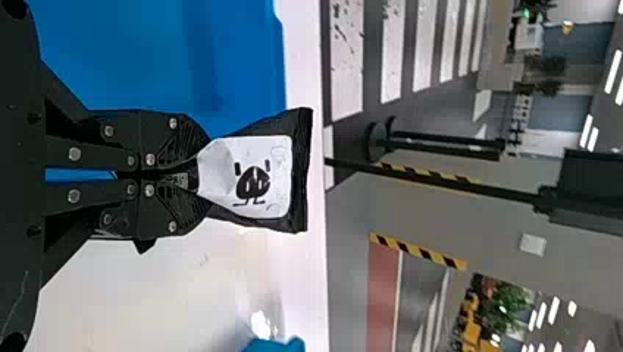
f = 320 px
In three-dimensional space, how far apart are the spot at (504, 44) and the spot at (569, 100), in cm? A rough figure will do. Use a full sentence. The straight-line distance between the spot at (504, 44) and the spot at (569, 100) is 540 cm.
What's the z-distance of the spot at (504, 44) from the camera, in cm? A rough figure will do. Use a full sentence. Along the camera's viewing axis, the spot at (504, 44) is 610 cm out.
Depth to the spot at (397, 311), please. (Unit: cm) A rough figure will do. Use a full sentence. The camera's distance to the spot at (397, 311) comes out to 403 cm.
